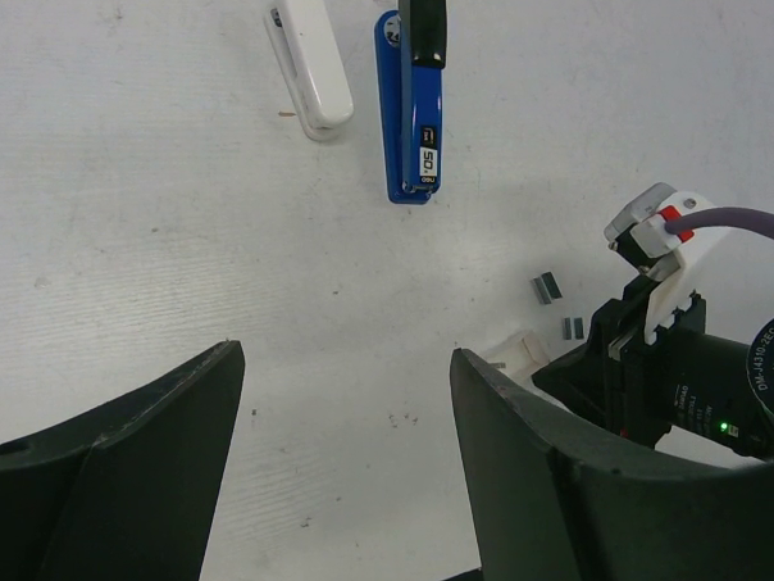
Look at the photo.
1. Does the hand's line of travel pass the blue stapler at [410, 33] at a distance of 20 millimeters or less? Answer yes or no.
No
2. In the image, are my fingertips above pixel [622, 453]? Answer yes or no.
Yes
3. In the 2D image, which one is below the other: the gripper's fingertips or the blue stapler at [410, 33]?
The gripper's fingertips
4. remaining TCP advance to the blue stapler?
~266 millimeters
